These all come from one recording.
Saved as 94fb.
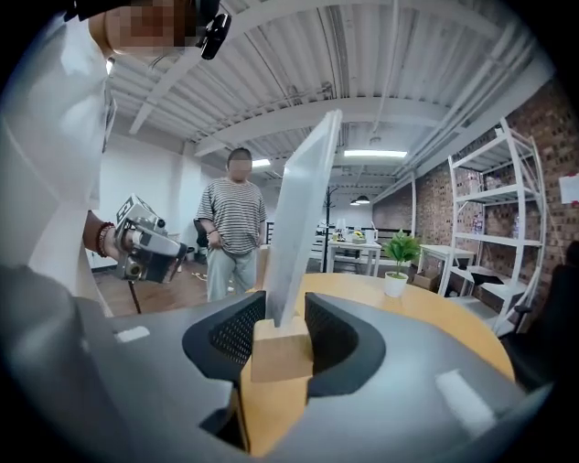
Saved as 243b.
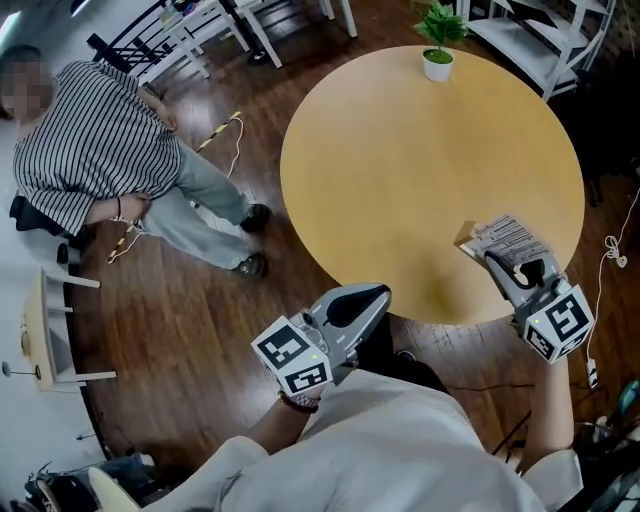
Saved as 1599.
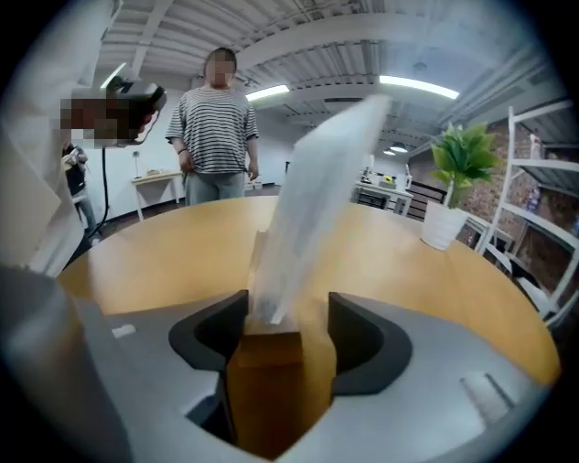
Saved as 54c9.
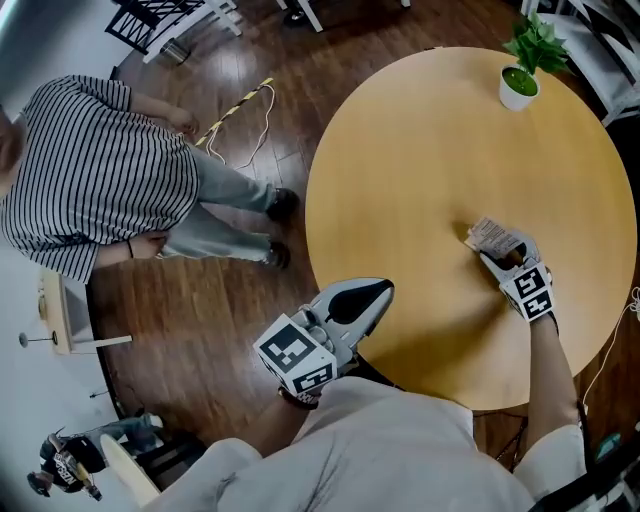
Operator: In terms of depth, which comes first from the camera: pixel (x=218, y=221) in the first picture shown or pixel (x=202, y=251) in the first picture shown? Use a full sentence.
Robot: Depth-wise, of pixel (x=218, y=221) in the first picture shown and pixel (x=202, y=251) in the first picture shown, the nearer is pixel (x=218, y=221) in the first picture shown.
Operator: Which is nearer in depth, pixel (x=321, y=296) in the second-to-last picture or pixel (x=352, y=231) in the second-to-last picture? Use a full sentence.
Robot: Comparing pixel (x=321, y=296) in the second-to-last picture with pixel (x=352, y=231) in the second-to-last picture, the nearer to the camera is pixel (x=321, y=296) in the second-to-last picture.
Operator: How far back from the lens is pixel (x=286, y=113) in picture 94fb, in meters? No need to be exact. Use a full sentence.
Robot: Measured from the camera, pixel (x=286, y=113) in picture 94fb is 1.9 m away.
